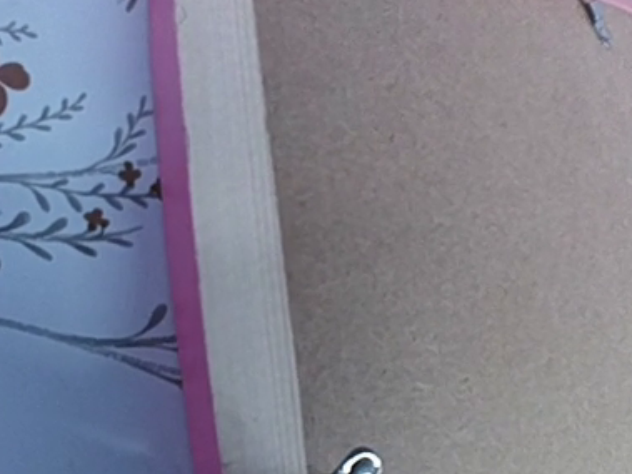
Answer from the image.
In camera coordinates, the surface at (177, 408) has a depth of 9.6 centimetres.
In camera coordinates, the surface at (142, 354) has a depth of 9.5 centimetres.
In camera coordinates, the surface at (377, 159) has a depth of 12.6 centimetres.
